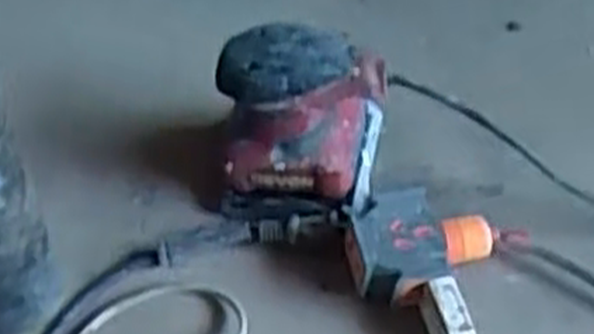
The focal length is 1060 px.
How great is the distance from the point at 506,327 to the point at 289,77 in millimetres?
214

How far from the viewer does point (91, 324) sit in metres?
0.722

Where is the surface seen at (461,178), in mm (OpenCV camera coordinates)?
(119, 9, 769)

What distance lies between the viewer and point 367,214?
712 mm

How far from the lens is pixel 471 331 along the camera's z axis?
2.219ft

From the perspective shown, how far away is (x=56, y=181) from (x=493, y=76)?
36.0 cm

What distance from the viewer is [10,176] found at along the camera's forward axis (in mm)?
628

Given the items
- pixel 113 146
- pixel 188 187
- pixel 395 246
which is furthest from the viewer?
pixel 113 146

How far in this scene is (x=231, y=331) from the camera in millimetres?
701

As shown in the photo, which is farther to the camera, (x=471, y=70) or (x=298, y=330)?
(x=471, y=70)

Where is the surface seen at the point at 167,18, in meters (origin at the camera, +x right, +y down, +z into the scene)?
(-0.109, -0.125, 0.890)

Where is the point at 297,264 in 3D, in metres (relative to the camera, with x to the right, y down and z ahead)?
(0.000, 0.068, 0.741)

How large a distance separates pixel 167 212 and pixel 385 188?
0.167 metres

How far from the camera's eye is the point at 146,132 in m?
0.857

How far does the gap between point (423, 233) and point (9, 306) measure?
0.909 ft

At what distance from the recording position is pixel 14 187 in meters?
0.637

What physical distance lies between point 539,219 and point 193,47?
324 mm

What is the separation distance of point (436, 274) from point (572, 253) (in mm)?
106

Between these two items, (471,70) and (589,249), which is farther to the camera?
(471,70)

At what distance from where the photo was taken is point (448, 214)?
752mm

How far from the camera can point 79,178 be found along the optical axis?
2.711ft

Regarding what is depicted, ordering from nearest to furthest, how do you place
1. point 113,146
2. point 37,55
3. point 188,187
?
point 188,187 → point 113,146 → point 37,55

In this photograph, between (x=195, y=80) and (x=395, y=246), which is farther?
(x=195, y=80)
